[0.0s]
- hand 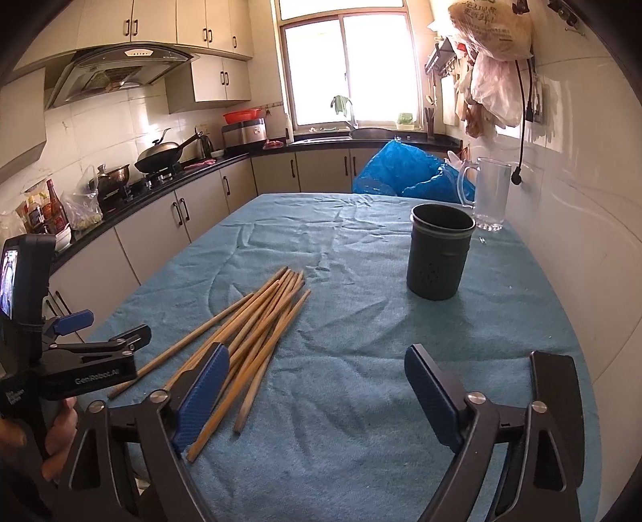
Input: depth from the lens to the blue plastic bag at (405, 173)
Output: The blue plastic bag at (405, 173) sits about 80cm away.
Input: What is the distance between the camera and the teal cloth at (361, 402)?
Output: 19cm or so.
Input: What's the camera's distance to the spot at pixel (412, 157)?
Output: I'd estimate 76cm.
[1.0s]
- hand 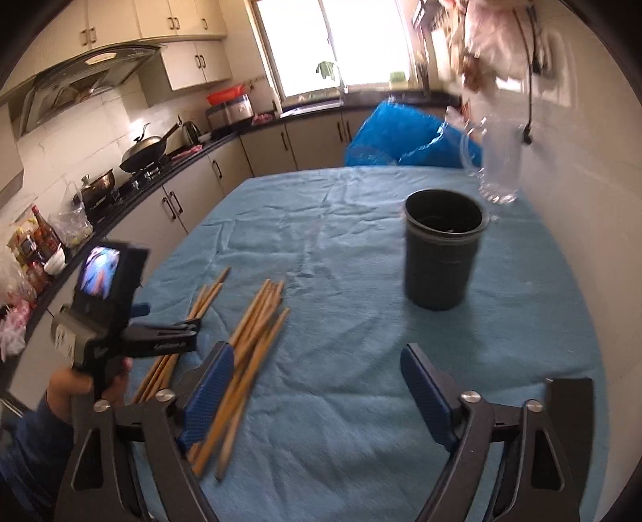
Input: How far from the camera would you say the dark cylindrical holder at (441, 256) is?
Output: 19cm from the camera.
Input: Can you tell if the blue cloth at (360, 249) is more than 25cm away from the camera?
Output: yes
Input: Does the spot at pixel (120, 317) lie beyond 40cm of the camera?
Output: no
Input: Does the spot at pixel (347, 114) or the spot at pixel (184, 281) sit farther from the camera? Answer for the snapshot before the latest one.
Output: The spot at pixel (347, 114) is further.
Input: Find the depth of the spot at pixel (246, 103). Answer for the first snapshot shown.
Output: Looks like 181cm.
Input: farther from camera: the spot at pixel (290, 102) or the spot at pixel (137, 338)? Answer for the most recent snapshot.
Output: I'd go with the spot at pixel (290, 102).
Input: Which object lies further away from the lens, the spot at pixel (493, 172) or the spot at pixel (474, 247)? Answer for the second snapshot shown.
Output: That would be the spot at pixel (493, 172).
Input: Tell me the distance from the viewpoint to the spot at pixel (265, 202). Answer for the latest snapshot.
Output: Approximately 50cm.
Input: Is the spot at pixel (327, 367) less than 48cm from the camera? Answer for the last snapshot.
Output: yes
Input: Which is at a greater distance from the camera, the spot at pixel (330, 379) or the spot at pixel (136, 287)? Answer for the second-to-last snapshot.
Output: I'd go with the spot at pixel (136, 287).
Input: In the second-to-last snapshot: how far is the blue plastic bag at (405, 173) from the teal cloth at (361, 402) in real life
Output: It's about 83cm.
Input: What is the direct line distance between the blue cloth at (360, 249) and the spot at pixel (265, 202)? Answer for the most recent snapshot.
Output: They're about 27cm apart.
